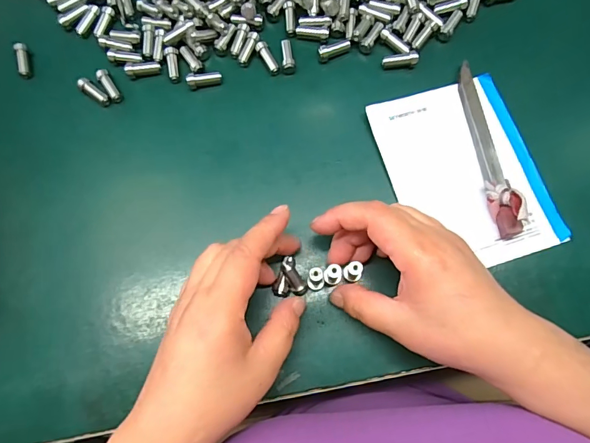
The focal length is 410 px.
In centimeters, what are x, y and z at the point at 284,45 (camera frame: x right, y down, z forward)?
(-0.9, -14.0, 32.9)

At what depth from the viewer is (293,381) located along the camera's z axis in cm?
27.1

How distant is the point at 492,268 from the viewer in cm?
28.6

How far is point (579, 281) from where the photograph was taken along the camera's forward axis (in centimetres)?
28.3

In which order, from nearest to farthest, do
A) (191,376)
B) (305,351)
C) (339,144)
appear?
(191,376) < (305,351) < (339,144)

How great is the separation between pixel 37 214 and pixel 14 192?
0.085 feet

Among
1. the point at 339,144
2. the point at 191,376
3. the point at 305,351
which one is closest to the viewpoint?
the point at 191,376

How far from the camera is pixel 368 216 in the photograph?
0.24m

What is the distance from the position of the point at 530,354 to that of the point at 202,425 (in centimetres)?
17.9

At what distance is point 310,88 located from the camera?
0.33 metres

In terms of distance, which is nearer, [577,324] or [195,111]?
[577,324]

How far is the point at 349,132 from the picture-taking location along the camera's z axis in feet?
1.02

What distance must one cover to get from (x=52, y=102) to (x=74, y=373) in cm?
20.6

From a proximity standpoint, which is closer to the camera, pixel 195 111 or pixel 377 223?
pixel 377 223

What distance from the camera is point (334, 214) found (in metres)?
0.25

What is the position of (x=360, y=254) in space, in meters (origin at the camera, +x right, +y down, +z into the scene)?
(0.044, 0.022, 0.277)

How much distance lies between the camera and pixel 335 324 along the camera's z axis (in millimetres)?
280

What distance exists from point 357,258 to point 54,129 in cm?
25.0

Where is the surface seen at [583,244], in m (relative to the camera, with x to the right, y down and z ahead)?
(0.200, 0.016, 0.287)

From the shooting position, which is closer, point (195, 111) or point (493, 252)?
point (493, 252)

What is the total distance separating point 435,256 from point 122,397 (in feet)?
0.71

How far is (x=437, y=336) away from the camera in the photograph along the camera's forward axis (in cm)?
22.9

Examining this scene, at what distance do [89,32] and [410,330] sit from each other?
334mm
